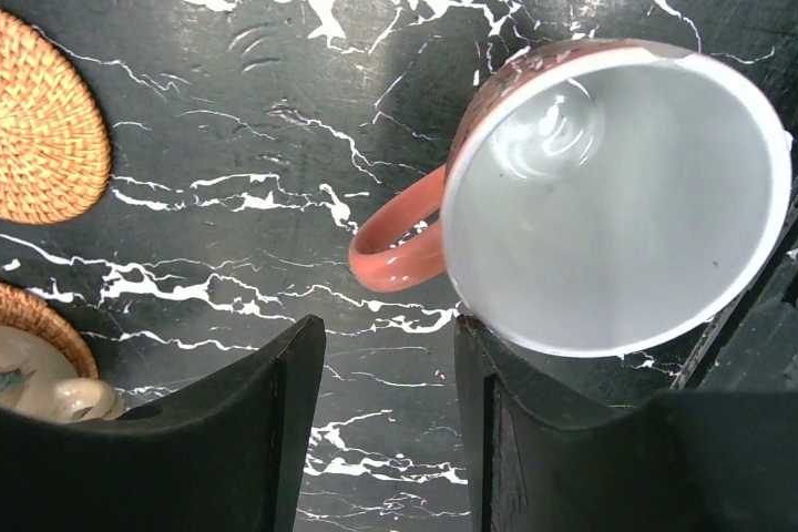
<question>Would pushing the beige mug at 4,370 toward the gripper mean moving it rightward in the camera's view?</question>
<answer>yes</answer>
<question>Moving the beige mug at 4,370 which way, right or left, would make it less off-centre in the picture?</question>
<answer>right</answer>
